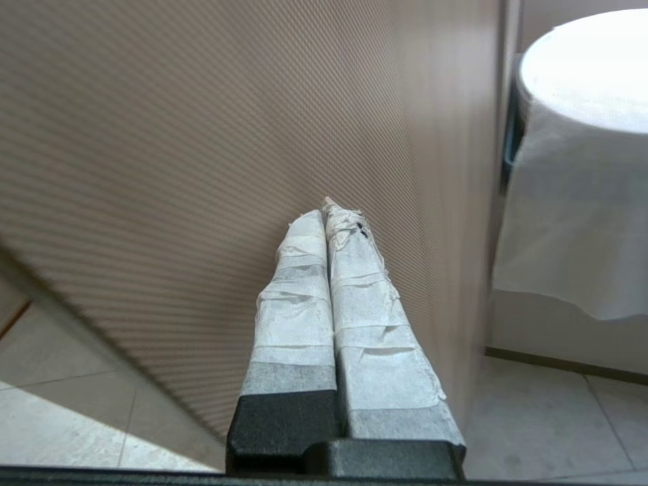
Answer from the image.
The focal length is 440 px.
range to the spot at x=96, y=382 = 105 cm
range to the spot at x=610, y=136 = 48 cm
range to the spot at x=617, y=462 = 71 cm
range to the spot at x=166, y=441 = 90 cm
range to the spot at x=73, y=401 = 102 cm
